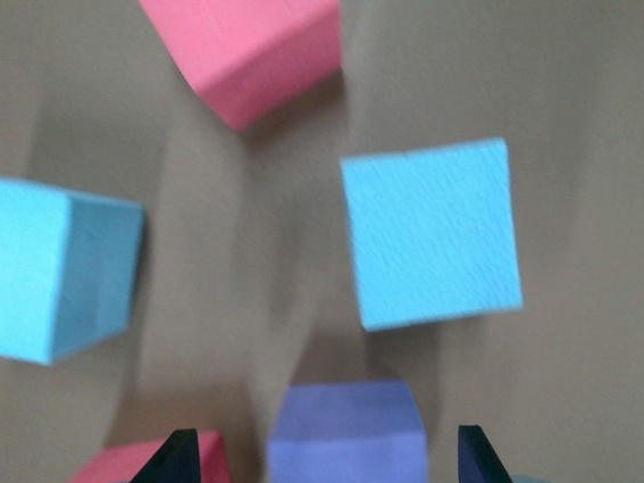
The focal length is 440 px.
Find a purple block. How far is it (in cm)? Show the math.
Position in the image: (346, 446)
Edges: (268, 466), (426, 461)
Span in the image = sqrt((426 - 268)^2 + (466 - 461)^2) = 158 px
Physical span ≈ 5.7 cm
Depth = focal length * physical span / span in the image = 440 * 5.7 / 158 = 15.9 cm
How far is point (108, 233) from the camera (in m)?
0.183
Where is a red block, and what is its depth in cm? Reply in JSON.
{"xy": [248, 56], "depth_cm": 15.2}
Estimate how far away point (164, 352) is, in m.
0.215
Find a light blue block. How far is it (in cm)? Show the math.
Position in the image: (432, 230)
Edges: (423, 150), (444, 318)
Span in the image = sqrt((444 - 423)^2 + (318 - 150)^2) = 169 px
Physical span ≈ 5.9 cm
Depth = focal length * physical span / span in the image = 440 * 5.9 / 169 = 15.4 cm
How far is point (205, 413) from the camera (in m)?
0.218
